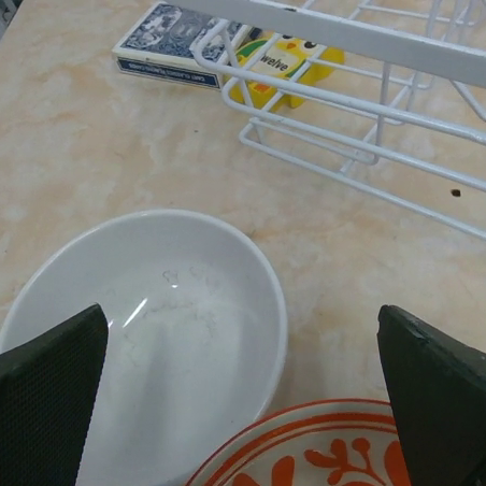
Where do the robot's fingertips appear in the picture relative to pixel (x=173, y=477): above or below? The robot's fingertips appear above pixel (x=173, y=477) in the picture.
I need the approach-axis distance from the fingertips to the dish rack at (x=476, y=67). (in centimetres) 3.5 cm.
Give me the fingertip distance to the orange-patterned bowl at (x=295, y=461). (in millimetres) Around 46 mm to the orange-patterned bowl at (x=295, y=461).
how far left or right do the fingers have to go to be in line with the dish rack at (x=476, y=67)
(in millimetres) 62 mm right to line up with the dish rack at (x=476, y=67).
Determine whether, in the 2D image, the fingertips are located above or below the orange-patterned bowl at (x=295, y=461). The fingertips appear above the orange-patterned bowl at (x=295, y=461) in the 2D image.
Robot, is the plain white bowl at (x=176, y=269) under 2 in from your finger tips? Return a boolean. false
